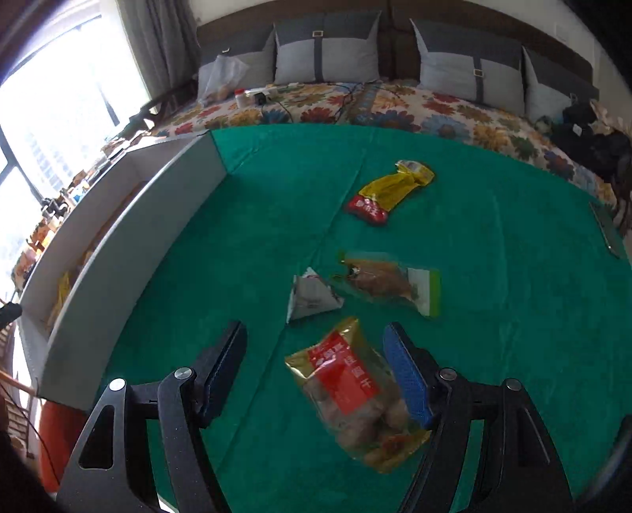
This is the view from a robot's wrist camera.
What is the depth value of pixel (336, 296)? (in centimeters) No need to be exact. Write numbers in words.
Answer:
Twenty-four centimetres
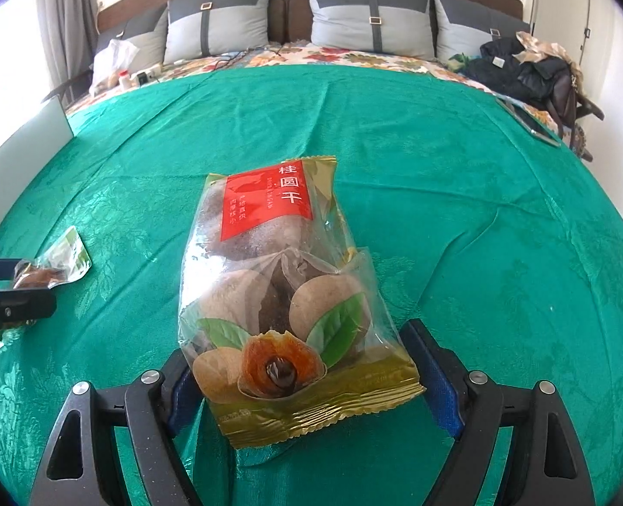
What is the depth value of pixel (436, 207)? (in centimeters) No need to be exact. Write numbers in words.
Answer:
Sixteen centimetres
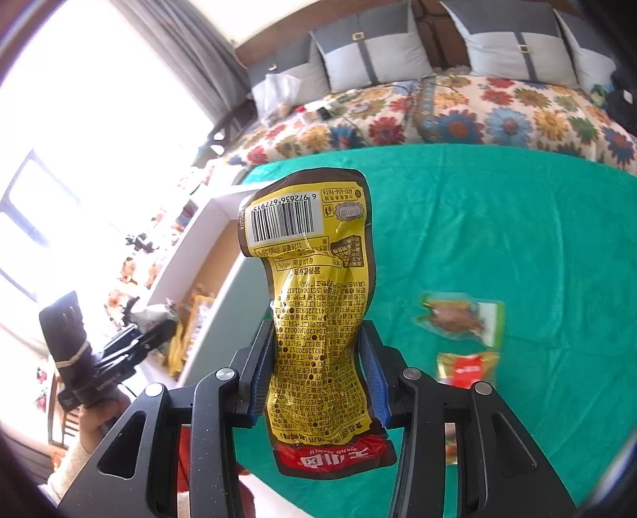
What is the depth value of pixel (205, 315)? (in centimeters) No need to be exact. Write numbers in words.
Answer:
Forty-seven centimetres
